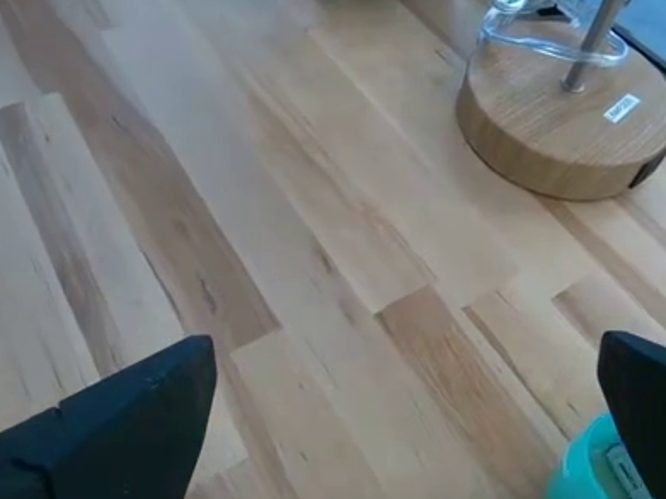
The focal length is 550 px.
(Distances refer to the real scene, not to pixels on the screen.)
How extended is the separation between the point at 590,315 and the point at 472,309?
0.066 metres

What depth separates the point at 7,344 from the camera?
27.8 cm

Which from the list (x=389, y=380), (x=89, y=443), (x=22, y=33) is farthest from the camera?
(x=22, y=33)

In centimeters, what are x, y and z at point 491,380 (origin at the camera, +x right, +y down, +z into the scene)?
(8.0, 6.6, 27.4)

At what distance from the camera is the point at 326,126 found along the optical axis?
0.370 m

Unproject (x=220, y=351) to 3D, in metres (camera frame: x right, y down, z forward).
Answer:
(-0.056, 0.051, 0.279)

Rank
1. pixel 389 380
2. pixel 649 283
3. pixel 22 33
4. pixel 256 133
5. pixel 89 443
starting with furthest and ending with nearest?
pixel 22 33, pixel 256 133, pixel 649 283, pixel 389 380, pixel 89 443

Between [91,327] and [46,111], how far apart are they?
0.167m

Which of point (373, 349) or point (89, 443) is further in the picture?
point (373, 349)

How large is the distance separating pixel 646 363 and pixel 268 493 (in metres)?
0.195

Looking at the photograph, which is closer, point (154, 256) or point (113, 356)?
point (113, 356)

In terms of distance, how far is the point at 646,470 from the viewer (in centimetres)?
8.9

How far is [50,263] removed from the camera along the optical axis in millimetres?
305

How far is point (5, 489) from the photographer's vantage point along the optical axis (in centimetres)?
5.5

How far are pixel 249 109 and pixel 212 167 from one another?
0.184 ft

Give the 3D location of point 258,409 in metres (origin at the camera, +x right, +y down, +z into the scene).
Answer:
(-0.035, 0.076, 0.263)

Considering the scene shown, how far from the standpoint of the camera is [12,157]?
1.137ft

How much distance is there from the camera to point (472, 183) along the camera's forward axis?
346mm

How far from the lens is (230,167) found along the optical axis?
34.7 centimetres

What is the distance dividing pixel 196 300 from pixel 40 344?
3.06 inches

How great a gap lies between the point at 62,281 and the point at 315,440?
159 mm

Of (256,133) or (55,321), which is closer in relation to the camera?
(55,321)

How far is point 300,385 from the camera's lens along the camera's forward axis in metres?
0.270
